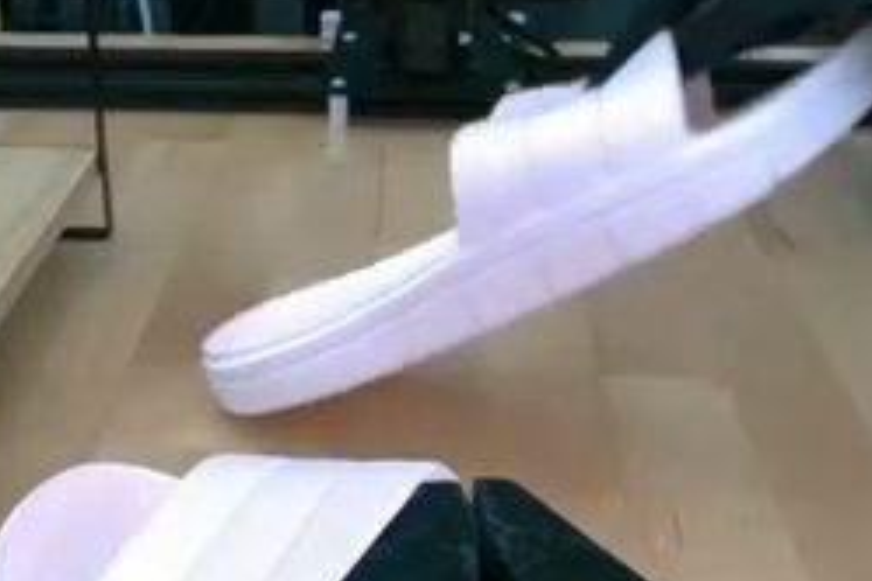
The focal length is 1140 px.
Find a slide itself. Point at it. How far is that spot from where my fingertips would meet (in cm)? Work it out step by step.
Where the fingertips would meet: at (461, 536), depth ≈ 11.0 cm
Slide itself: at (607, 169), depth ≈ 33.2 cm
Ahead = object depth − fingertip depth = 33.2 − 11.0 = 22.2 cm
Right of the fingertips ≈ 6.3 cm
Down from the fingertips ≈ -6.8 cm
Total distance = √(ahead² + right² + down²) = √(22.2² + 6.3² + (-6.8)²) = 24.1 cm
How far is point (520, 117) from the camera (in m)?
0.355
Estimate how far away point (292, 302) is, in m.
0.411
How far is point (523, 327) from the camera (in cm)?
48.8
